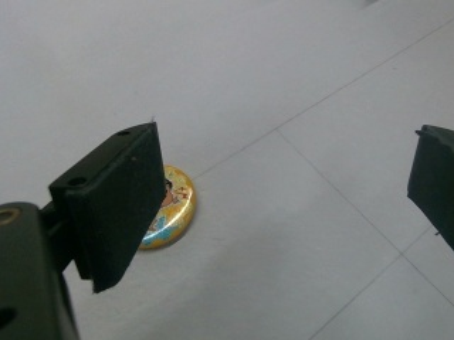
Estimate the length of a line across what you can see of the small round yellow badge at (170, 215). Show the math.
Physical size ≈ 3.7 cm
Edges: (161, 246), (184, 173)
Size in pixels = sqrt((184 - 161)^2 + (246 - 173)^2) = 77 px
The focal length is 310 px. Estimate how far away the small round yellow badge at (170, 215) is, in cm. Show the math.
Depth = focal length * physical size / size in pixels = 310 * 3.7 / 77 = 14.9 cm
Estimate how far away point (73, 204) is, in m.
0.06
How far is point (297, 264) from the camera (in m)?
0.14
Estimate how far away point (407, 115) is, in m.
0.18
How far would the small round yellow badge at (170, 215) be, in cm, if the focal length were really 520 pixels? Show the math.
Depth = focal length * physical size / size in pixels = 520 * 3.7 / 77 = 25.0 cm
